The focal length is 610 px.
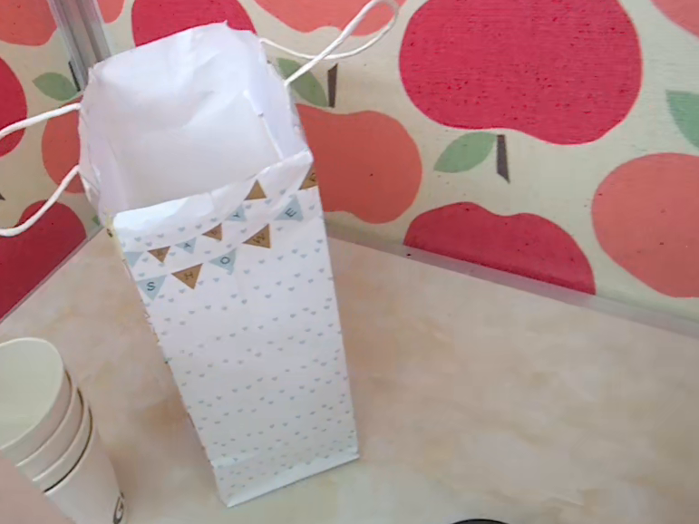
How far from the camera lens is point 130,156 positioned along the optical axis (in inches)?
17.40

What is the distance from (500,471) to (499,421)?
43 mm

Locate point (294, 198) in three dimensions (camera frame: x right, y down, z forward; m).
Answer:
(-0.032, -0.032, 0.323)

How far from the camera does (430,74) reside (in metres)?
0.580

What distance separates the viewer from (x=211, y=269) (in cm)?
32.1

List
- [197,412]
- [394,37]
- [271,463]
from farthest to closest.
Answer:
[394,37] > [271,463] > [197,412]

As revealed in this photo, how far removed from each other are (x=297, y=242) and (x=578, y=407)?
301mm

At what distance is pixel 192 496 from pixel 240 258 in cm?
24.9

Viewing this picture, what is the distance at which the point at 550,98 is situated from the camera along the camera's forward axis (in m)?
0.549

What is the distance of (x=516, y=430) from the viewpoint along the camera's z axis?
51.3cm

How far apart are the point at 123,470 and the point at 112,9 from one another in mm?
507

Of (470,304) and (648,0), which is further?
(470,304)

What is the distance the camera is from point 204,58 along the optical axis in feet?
1.497

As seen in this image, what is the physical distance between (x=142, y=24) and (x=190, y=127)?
319 mm

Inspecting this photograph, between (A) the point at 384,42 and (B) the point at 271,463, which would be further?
(A) the point at 384,42

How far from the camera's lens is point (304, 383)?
1.305ft

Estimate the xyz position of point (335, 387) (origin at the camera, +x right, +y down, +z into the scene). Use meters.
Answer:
(-0.012, 0.077, 0.412)

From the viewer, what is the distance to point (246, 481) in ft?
1.486

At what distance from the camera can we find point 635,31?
49.4 centimetres

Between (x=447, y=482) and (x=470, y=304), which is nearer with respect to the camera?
(x=447, y=482)

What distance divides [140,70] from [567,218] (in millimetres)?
397

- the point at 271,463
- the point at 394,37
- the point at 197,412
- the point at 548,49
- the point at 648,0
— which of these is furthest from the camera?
the point at 394,37

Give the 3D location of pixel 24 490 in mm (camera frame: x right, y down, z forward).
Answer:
(-111, 73, 190)
